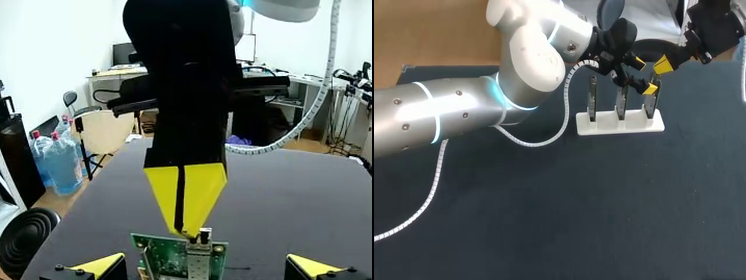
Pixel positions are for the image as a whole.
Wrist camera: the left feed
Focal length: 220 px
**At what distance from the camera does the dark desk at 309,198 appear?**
Estimated at 14.6 inches.

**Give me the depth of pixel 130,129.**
About 55.5 inches.

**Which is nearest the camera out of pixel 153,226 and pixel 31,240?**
Going with pixel 153,226.

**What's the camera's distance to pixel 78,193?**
The camera is 63.7 inches from pixel 78,193.

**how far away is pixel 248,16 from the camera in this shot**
93.3 inches, roughly.

